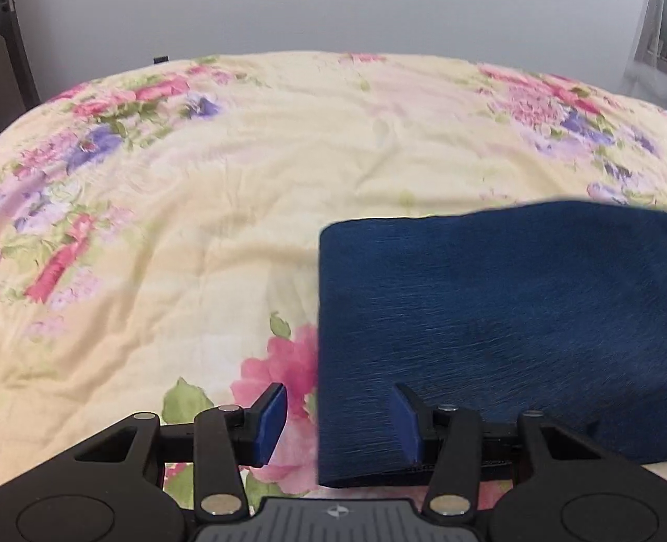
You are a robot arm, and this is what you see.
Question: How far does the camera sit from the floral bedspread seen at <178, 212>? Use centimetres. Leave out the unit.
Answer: 35.7

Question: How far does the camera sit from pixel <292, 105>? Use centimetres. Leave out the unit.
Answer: 53.3

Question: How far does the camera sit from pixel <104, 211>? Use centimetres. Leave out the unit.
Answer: 35.8

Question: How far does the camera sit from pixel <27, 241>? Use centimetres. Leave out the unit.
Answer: 34.5

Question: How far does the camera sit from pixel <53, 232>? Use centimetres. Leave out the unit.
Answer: 35.2

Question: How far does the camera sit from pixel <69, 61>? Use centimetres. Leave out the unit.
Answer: 147.3

